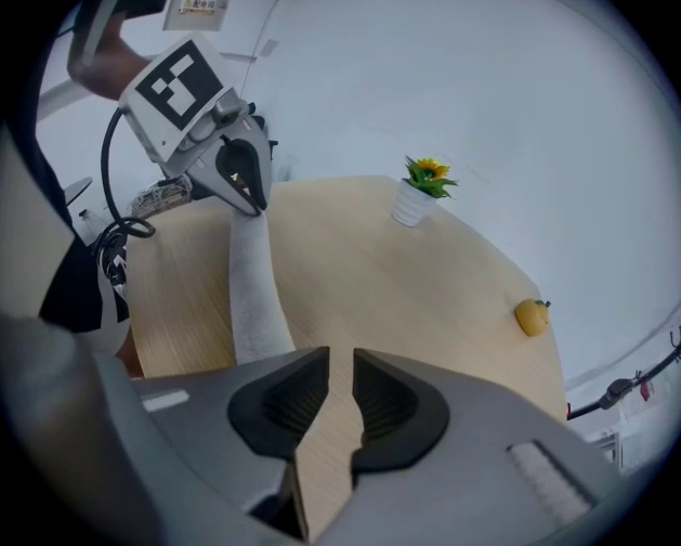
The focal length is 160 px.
What's the depth to the point at <480, 165>? Tell me briefly.
Somewhere near 498 mm.
What's the depth to the point at <199, 265>? Tell me briefly.
Somewhere near 175 mm.
What's the depth to the point at <374, 303>? Tell me briefly.
Somewhere near 213 mm.
What's the depth to the point at <311, 222>? Tell me briefly.
Somewhere near 300 mm.
What's the depth to the point at <308, 303>? Tell me briefly.
Somewhere near 187 mm.
What's the depth to the point at <396, 376>? Tell me briefly.
Somewhere near 68 mm.
